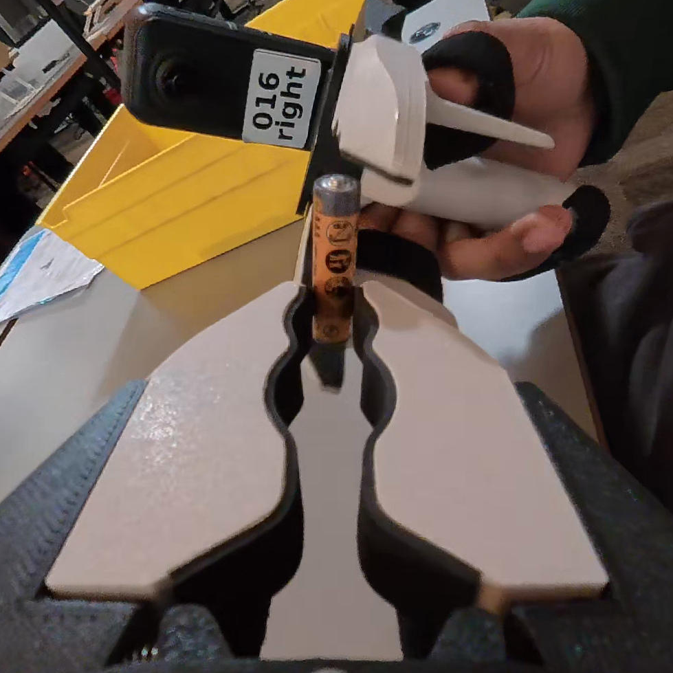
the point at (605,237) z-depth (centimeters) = 121.5
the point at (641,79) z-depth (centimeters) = 24.9
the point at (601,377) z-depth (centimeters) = 29.5
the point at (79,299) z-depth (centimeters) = 59.1
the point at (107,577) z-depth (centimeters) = 6.5
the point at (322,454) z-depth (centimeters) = 28.2
